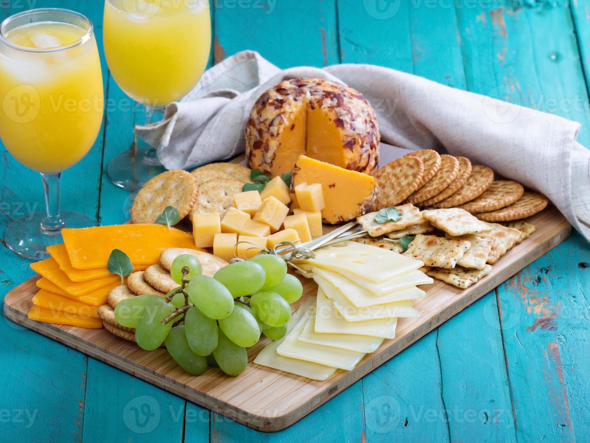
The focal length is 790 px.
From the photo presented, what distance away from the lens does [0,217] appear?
237cm

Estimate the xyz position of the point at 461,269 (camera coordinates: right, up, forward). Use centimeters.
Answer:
(44, -13, 209)

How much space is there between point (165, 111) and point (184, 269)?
96 cm

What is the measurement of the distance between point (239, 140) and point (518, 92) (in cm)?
107

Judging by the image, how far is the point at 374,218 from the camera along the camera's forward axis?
2.20 meters

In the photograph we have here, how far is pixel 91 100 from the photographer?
2.09 metres

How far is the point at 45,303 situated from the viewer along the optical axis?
195 centimetres

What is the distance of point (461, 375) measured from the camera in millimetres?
1869

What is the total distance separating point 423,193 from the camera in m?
2.30

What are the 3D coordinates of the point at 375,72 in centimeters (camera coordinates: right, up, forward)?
(27, 50, 268)

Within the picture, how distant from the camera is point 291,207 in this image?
2318 millimetres

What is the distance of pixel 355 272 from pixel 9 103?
0.97 meters

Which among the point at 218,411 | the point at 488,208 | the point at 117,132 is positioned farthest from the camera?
the point at 117,132

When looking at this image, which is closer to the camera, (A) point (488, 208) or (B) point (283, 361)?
(B) point (283, 361)

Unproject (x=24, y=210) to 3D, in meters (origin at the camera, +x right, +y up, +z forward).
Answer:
(-0.82, 0.03, 2.40)

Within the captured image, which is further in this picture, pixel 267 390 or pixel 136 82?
pixel 136 82

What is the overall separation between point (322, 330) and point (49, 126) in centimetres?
89

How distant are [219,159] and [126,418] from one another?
1.09m

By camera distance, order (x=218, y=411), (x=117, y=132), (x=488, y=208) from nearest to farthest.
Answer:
1. (x=218, y=411)
2. (x=488, y=208)
3. (x=117, y=132)

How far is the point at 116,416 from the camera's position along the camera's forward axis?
1.76 m

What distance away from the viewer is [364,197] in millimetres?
2254

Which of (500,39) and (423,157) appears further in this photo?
(500,39)

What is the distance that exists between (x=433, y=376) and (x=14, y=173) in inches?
58.9
